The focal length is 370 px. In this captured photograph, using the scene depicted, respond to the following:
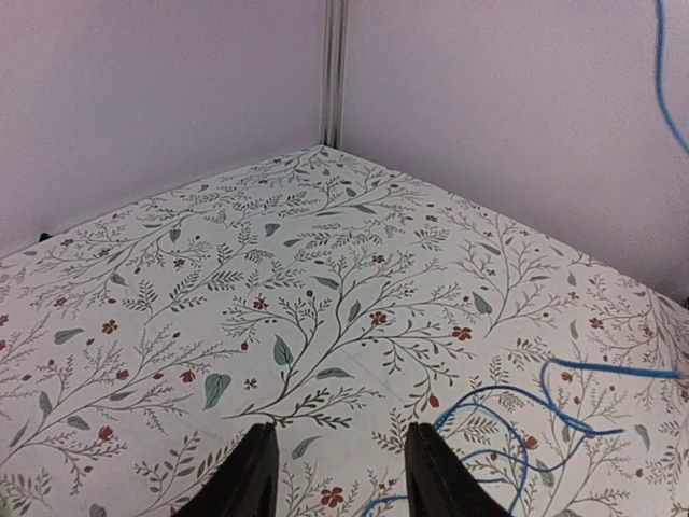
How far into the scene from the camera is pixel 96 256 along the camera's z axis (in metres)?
0.362

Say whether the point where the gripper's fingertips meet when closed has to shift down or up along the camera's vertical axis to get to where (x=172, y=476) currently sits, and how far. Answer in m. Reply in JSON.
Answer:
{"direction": "down", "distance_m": 0.087}

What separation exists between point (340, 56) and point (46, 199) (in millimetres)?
575

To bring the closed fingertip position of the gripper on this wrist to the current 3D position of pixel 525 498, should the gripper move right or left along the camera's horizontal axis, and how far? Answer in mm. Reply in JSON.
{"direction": "right", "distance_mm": 119}

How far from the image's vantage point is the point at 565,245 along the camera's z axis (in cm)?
44.8

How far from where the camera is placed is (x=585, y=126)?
0.415m

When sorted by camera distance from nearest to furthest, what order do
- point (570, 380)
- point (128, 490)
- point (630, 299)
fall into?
point (128, 490), point (570, 380), point (630, 299)

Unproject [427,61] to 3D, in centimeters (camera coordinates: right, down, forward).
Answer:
(14.5, -32.0, 54.6)

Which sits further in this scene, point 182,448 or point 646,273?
point 646,273

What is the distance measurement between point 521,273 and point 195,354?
0.348m

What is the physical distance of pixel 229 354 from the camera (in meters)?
0.272

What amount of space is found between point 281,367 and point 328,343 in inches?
1.77

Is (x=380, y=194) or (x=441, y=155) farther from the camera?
(x=441, y=155)

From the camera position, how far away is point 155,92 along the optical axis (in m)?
0.451

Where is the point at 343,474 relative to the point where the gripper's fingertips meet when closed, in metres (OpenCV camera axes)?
(0.001, 0.085, 0.105)

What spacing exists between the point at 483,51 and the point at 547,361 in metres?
0.448

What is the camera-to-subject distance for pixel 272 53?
565 millimetres

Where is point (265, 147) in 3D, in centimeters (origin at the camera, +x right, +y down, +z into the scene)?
(-14.0, -19.7, 65.1)

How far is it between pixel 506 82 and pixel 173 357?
550 millimetres

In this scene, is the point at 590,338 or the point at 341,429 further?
the point at 590,338

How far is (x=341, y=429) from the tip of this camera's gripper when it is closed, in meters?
0.148

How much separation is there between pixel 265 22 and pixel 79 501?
661 millimetres

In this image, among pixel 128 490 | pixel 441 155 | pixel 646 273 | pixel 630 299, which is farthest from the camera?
pixel 441 155

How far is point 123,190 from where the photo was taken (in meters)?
0.480

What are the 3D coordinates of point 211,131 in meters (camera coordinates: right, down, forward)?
(-0.212, -0.199, 0.555)

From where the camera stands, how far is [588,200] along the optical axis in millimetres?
451

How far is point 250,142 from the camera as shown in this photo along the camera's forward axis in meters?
0.621
